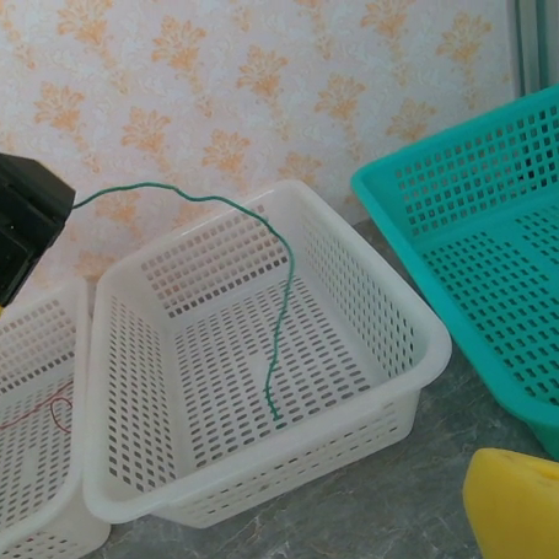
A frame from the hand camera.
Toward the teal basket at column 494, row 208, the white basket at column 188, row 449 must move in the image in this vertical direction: up.
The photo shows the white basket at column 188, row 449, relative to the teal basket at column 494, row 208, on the left.
